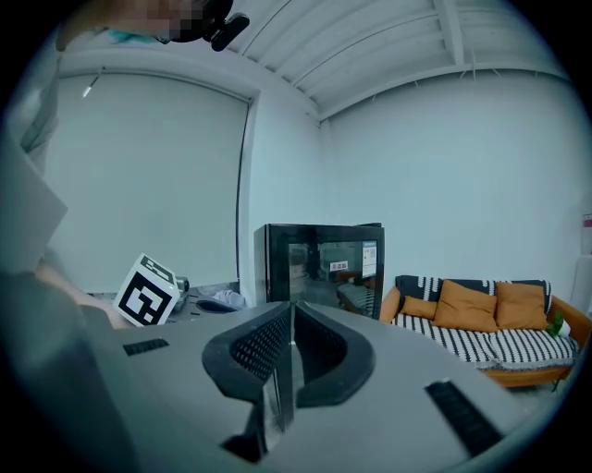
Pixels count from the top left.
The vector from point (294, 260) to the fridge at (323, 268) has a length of 8.2 cm.
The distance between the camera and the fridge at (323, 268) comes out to 35.3 cm.
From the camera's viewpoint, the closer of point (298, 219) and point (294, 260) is point (294, 260).
